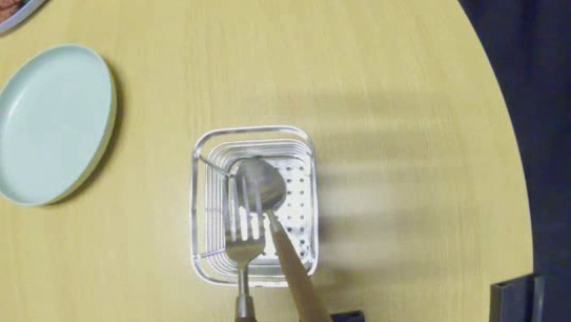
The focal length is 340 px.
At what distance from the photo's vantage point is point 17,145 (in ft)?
1.072

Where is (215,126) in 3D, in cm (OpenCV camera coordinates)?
(-6.8, -3.9, 32.5)

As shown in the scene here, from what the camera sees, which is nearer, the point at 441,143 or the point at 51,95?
the point at 441,143

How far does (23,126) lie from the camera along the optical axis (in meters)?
0.333

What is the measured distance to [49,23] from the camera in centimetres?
38.2

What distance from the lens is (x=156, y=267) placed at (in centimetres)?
29.2

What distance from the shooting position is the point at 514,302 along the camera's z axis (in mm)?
246

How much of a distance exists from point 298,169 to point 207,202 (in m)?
0.090

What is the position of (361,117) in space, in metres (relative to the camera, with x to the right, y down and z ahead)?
(0.072, -0.048, 0.317)

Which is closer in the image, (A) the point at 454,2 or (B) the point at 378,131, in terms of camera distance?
(B) the point at 378,131

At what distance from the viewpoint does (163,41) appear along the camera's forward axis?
1.162ft

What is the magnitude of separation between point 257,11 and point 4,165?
37.6cm

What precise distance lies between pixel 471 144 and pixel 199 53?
1.001ft

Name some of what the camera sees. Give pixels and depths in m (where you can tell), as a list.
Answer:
- pale green plate [51,125]: 0.333 m
- wire cutlery holder [205,217]
- wooden table [393,113]: 0.316 m
- silver fork [243,233]
- spoon [261,182]

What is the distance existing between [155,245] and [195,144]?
11.9 cm

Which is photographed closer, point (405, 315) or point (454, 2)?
point (405, 315)

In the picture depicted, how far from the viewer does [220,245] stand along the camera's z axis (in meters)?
0.296

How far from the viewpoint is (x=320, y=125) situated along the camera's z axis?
0.317 meters
